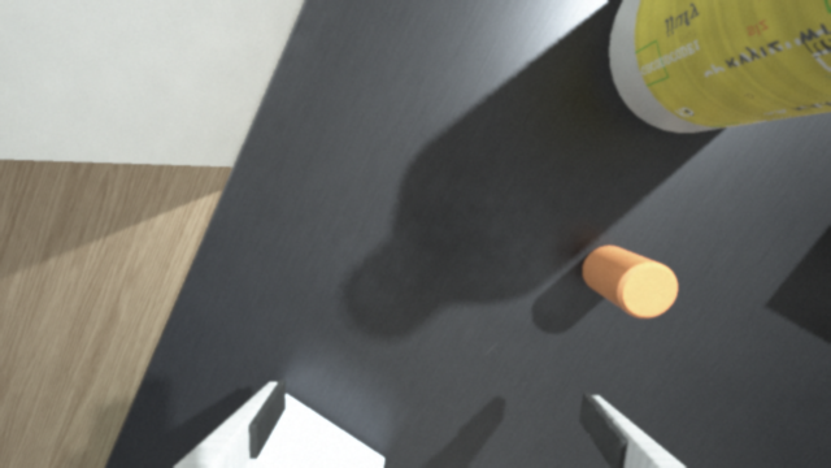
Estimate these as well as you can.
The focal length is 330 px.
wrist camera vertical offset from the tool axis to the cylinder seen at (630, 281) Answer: 1.7 inches up
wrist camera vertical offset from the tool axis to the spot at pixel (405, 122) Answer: 3.8 inches up
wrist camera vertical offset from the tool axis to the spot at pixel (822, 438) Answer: 1.5 inches down
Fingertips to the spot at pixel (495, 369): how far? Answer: about 1.7 inches
